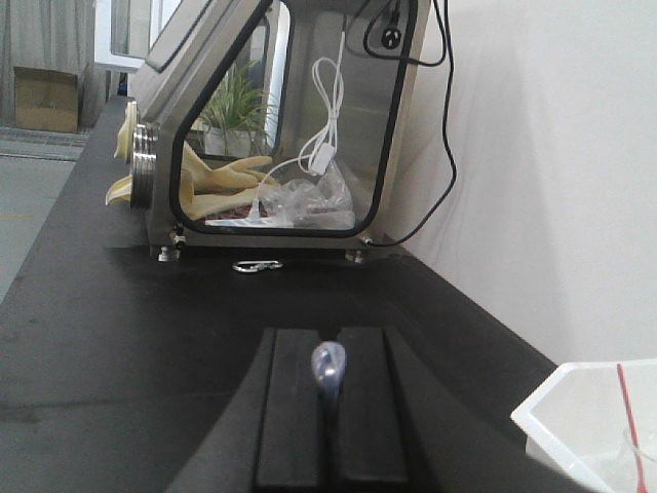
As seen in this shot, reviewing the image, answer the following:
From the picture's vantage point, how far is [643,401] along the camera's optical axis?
1.626ft

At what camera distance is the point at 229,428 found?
8.2cm

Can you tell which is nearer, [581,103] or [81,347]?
[81,347]

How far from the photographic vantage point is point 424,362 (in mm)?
707

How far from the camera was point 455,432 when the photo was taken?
0.258ft

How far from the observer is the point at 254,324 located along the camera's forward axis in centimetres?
72.4

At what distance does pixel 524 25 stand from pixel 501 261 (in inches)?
15.52

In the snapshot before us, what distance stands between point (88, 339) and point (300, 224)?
45.1 cm

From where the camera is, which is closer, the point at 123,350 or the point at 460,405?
the point at 460,405

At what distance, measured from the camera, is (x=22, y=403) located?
0.494 m

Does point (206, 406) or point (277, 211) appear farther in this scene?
point (277, 211)

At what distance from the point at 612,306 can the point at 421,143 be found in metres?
0.554

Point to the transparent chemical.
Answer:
[329, 367]

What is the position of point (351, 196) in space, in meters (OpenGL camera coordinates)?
(0.046, 0.065, -1.002)

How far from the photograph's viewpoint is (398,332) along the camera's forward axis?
30.44 inches

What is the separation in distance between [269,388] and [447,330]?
2.517 feet

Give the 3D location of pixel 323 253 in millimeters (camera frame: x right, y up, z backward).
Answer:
(-9, -47, -1020)

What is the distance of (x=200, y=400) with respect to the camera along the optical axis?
0.550 meters

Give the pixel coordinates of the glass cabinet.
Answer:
[277, 123]
